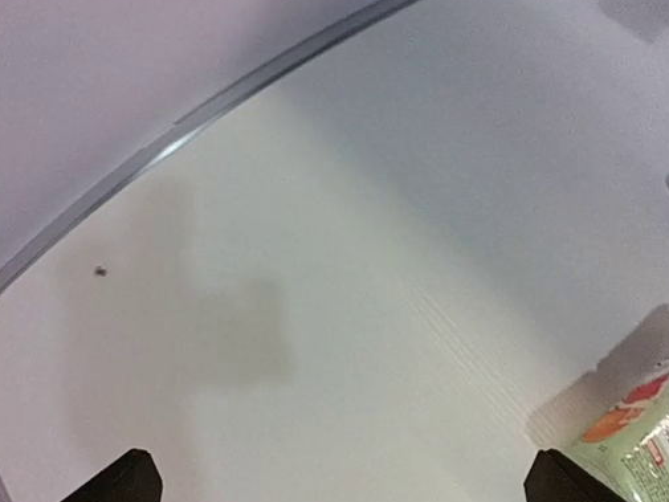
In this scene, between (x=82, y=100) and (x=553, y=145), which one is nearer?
(x=82, y=100)

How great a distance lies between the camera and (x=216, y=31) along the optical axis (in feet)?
1.332

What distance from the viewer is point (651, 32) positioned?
47.0 centimetres

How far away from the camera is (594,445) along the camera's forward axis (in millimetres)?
247

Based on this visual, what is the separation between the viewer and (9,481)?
315 mm

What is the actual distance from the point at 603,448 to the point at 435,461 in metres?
0.124

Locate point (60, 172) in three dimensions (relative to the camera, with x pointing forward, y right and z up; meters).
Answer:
(0.392, -0.276, 0.078)

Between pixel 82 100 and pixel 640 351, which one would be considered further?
pixel 82 100

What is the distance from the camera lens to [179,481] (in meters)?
0.313

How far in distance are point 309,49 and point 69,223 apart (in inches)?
12.87

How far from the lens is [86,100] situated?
360mm

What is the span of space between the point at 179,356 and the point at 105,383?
0.077 metres

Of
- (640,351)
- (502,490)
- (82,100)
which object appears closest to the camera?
(502,490)

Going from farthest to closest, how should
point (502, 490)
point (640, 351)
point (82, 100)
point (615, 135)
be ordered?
point (615, 135) → point (82, 100) → point (640, 351) → point (502, 490)

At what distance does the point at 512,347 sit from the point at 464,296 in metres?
0.058

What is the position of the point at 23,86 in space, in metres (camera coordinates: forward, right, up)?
(0.302, -0.264, 0.139)

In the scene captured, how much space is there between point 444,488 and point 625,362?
0.185m

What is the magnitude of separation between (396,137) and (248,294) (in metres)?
0.202

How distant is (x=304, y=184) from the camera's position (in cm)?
40.7

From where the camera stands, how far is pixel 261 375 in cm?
34.2

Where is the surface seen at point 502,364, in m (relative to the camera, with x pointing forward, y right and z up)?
(0.329, 0.132, -0.090)

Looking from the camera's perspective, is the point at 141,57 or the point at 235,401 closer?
the point at 235,401

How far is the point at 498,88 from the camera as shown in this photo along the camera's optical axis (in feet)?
1.436
